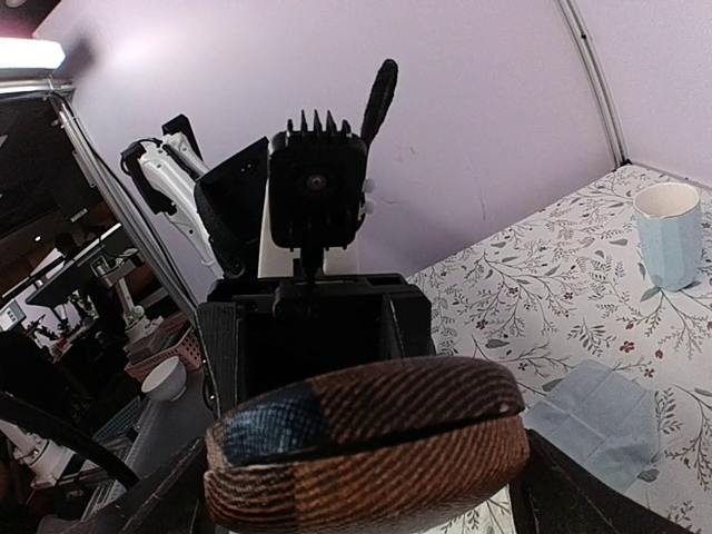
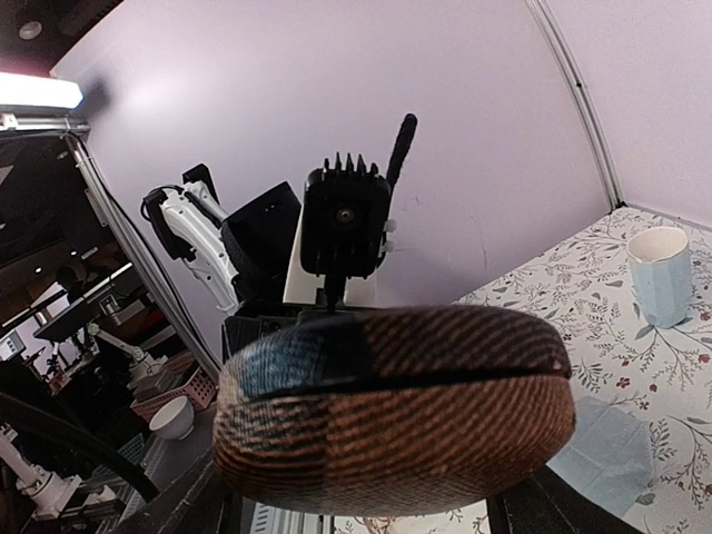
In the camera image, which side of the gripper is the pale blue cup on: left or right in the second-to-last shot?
right

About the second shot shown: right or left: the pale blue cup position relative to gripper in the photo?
right

